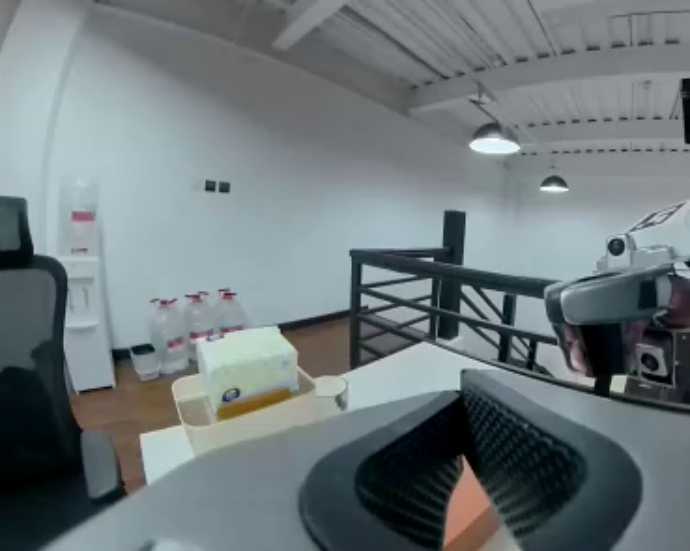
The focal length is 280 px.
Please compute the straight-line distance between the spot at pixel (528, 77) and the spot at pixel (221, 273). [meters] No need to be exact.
around 3.6 m
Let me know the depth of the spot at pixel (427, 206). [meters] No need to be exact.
around 3.8 m
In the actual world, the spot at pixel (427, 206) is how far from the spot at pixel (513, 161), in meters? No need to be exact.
around 2.4 m
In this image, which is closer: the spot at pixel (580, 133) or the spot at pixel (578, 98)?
the spot at pixel (578, 98)
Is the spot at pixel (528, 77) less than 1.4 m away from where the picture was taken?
nope
